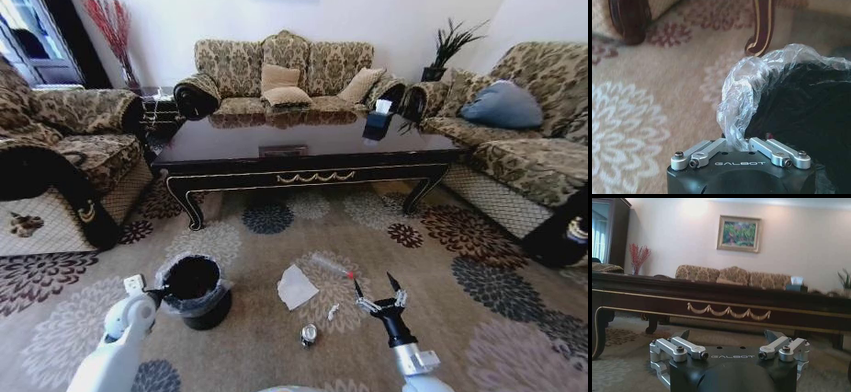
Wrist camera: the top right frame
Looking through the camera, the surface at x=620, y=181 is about 441 millimetres away.
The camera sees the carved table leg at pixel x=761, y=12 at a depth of 646 millimetres.
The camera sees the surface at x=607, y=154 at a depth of 482 millimetres.
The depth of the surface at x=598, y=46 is 793 millimetres.
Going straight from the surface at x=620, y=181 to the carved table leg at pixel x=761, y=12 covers 663 millimetres.
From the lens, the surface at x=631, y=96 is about 615 millimetres away.
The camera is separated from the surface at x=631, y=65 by 719 millimetres.
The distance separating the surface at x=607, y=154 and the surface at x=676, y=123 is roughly 191 millimetres.
